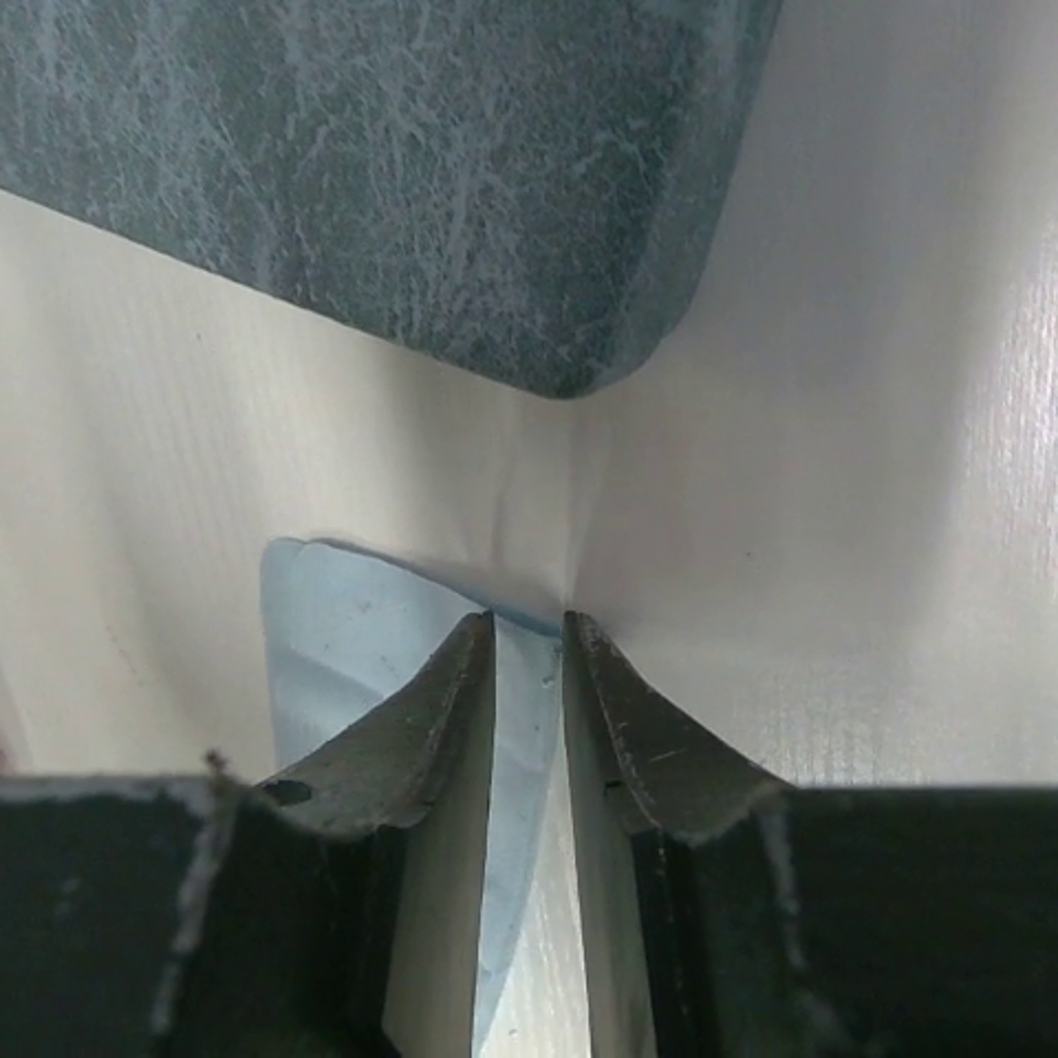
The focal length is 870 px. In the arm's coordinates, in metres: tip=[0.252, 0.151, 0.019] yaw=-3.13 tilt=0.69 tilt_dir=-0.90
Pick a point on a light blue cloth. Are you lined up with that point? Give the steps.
Light blue cloth: pixel (355, 622)
Where the gripper would land if lowered straight down: (537, 622)
Gap right in the image ≈ -0.041 m
Gap up in the image ≈ -0.010 m
Image right, in the arm's axes = (cos(yaw), sin(yaw)) = (cos(-3.13), sin(-3.13)) = (-1.000, -0.012)
Image up, in the arm's axes = (-sin(yaw), cos(yaw)) = (0.012, -1.000)
Move = gap right · image right + gap up · image up = -0.041 · (-1.000, -0.012) + (-0.010) · (0.012, -1.000) = (0.041, 0.010) m
Target = tip + move = (0.252, 0.151) + (0.041, 0.010) = (0.293, 0.161) m
Length of the move = √(0.041² + 0.010²) = 0.042 m
Lined up (within 0.02 m)? 0.042 ≥ 0.02, so no
